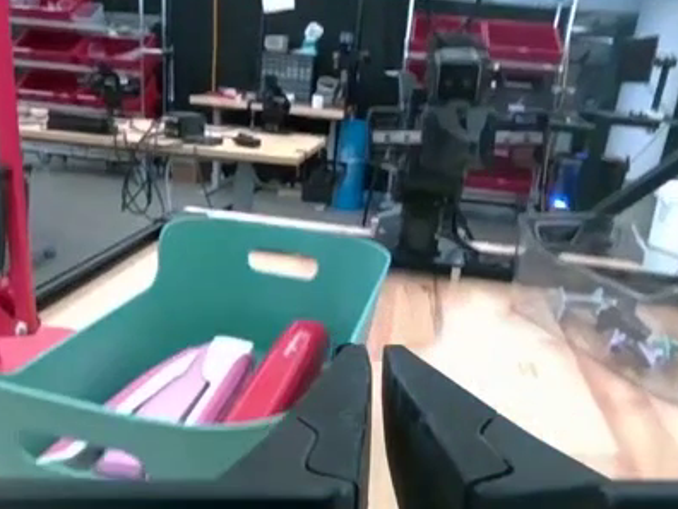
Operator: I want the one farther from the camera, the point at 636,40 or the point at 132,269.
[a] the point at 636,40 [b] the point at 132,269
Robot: [a]
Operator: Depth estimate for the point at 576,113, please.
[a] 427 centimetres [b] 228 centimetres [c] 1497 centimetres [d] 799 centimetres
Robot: [a]
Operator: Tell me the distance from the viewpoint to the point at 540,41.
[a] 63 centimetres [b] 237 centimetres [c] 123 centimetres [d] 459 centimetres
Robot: [d]
